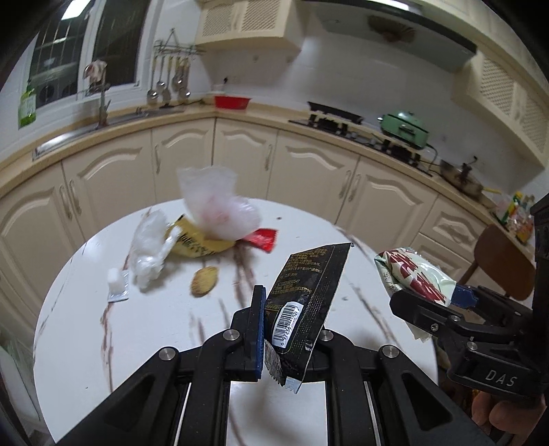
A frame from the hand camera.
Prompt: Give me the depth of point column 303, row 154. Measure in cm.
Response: approx. 98.9 cm

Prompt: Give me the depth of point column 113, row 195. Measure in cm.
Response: approx. 73.3 cm

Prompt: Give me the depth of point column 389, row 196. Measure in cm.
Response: approx. 90.3 cm

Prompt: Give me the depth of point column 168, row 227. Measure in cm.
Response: approx. 24.7 cm

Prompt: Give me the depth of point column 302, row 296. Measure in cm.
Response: approx. 9.2 cm

